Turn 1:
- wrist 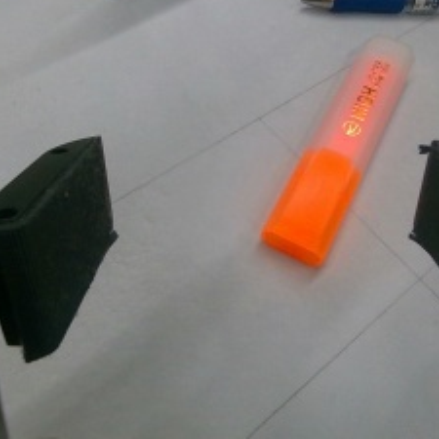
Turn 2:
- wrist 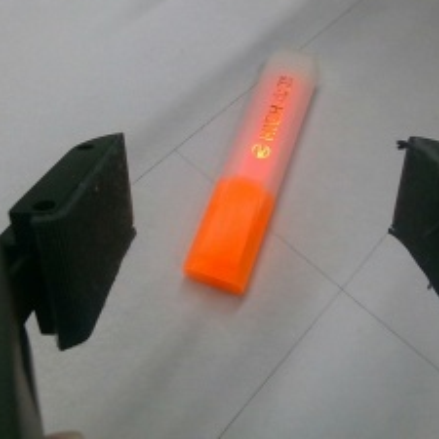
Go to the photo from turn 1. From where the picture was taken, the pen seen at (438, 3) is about 22.4 centimetres away.
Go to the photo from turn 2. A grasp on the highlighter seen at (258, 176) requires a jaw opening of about 2.2 centimetres.
